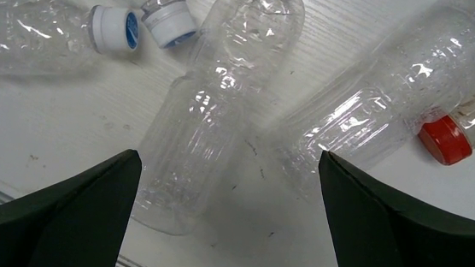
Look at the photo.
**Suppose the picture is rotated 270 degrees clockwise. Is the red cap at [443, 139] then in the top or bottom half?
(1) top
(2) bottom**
1

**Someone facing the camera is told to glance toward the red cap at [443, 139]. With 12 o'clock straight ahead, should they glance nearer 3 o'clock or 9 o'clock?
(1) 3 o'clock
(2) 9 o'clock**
2

